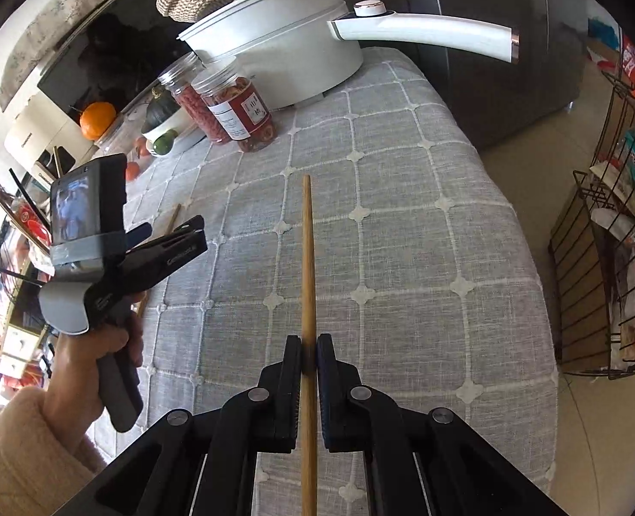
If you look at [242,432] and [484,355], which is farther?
[484,355]

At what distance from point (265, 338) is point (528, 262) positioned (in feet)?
0.685

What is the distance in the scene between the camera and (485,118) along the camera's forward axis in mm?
417

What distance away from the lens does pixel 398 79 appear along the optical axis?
0.914 feet

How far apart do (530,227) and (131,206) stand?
2.612ft

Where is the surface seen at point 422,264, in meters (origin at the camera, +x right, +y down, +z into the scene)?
(0.074, 0.004, 0.177)

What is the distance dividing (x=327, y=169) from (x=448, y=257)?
143mm

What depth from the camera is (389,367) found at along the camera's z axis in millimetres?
155

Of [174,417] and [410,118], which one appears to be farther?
[410,118]

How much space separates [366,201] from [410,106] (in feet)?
0.471

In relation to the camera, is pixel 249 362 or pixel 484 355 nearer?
pixel 484 355

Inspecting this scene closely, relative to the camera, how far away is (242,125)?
26.9 centimetres

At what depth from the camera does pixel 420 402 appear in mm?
137

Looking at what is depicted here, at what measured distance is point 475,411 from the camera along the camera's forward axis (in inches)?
4.72

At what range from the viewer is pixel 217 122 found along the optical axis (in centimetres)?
31.2

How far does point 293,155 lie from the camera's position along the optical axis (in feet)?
0.908

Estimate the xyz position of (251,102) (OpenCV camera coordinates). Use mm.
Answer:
(-72, -176, 255)
